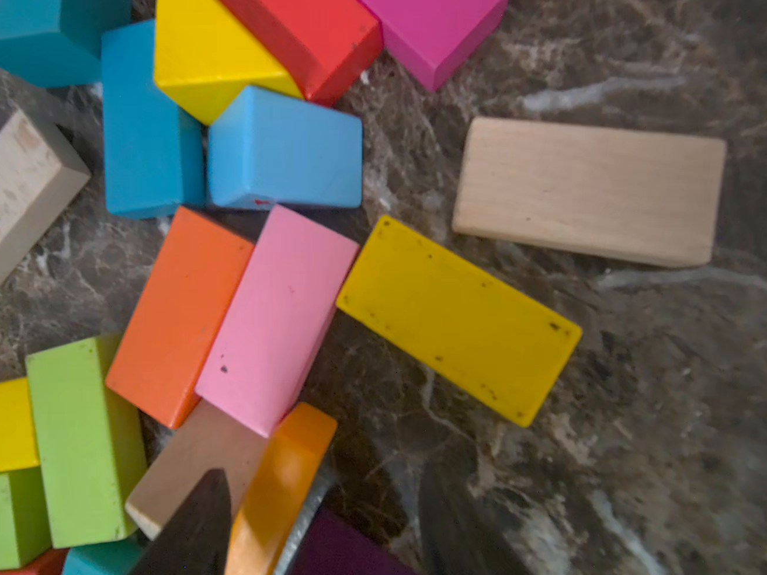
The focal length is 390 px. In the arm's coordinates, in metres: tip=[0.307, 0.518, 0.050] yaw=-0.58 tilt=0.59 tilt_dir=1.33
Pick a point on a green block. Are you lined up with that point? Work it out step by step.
Green block: at (89, 428)
Going straight down, the gripper lands at: (350, 443)
Error right in the image ≈ -0.084 m
Error up in the image ≈ 0.002 m
Image right, in the arm's axes = (cos(yaw), sin(yaw)) = (cos(-0.58), sin(-0.58)) = (0.836, -0.548)
Image up, in the arm's axes = (-sin(yaw), cos(yaw)) = (0.548, 0.836)
Move = error right × image right + error up × image up = -0.084 × (0.836, -0.548) + 0.002 × (0.548, 0.836) = (-0.069, 0.048) m
Target = tip + move = (0.307, 0.518) + (-0.069, 0.048) = (0.238, 0.566) m
Length of the move = √((-0.069)² + 0.048²) = 0.084 m
Lined up (within 0.02 m)? 0.084 ≥ 0.02, so no
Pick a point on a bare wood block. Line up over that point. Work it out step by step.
Bare wood block: at (599, 191)
Going straight down, the gripper lands at: (350, 443)
Error right in the image ≈ 0.067 m
Error up in the image ≈ 0.069 m
Image right, in the arm's axes = (cos(yaw), sin(yaw)) = (cos(-0.58), sin(-0.58)) = (0.836, -0.548)
Image up, in the arm's axes = (-sin(yaw), cos(yaw)) = (0.548, 0.836)
Move = error right × image right + error up × image up = 0.067 × (0.836, -0.548) + 0.069 × (0.548, 0.836) = (0.094, 0.021) m
Target = tip + move = (0.307, 0.518) + (0.094, 0.021) = (0.401, 0.539) m
Length of the move = √(0.094² + 0.021²) = 0.096 m
Lined up to begin with (within 0.02 m)? 0.096 ≥ 0.02, so no
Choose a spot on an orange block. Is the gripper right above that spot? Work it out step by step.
Orange block: at (202, 257)
Going straight down, the gripper lands at: (350, 443)
Error right in the image ≈ -0.044 m
Error up in the image ≈ 0.055 m
Image right, in the arm's axes = (cos(yaw), sin(yaw)) = (cos(-0.58), sin(-0.58)) = (0.836, -0.548)
Image up, in the arm's axes = (-sin(yaw), cos(yaw)) = (0.548, 0.836)
Move = error right × image right + error up × image up = -0.044 × (0.836, -0.548) + 0.055 × (0.548, 0.836) = (-0.007, 0.070) m
Target = tip + move = (0.307, 0.518) + (-0.007, 0.070) = (0.300, 0.588) m
Length of the move = √((-0.007)² + 0.070²) = 0.070 m
Lined up (within 0.02 m)? 0.070 ≥ 0.02, so no
